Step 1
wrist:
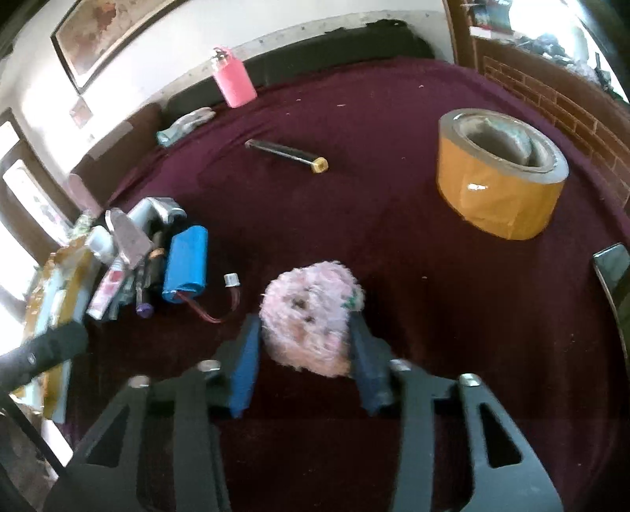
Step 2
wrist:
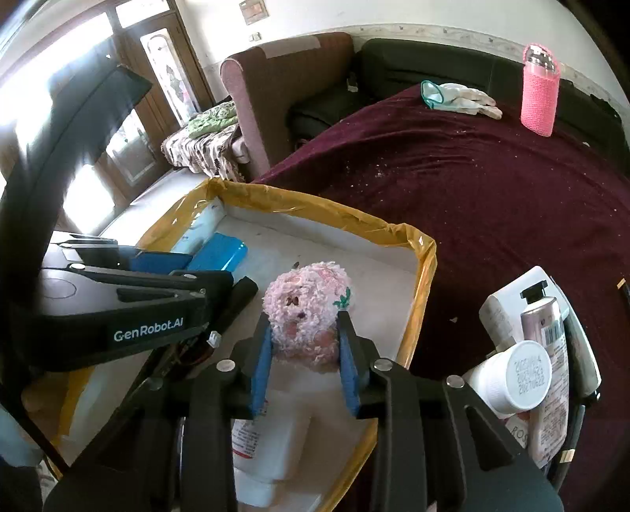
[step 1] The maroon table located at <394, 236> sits 14 centimeters from the camera.
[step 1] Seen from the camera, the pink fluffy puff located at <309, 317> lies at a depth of 10 centimeters.
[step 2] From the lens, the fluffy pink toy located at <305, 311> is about 11 centimeters away.
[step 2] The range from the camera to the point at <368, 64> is 104 centimeters.
